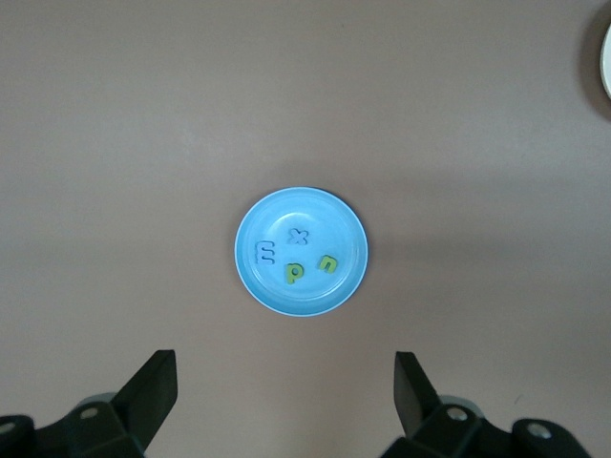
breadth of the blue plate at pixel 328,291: 8 in.
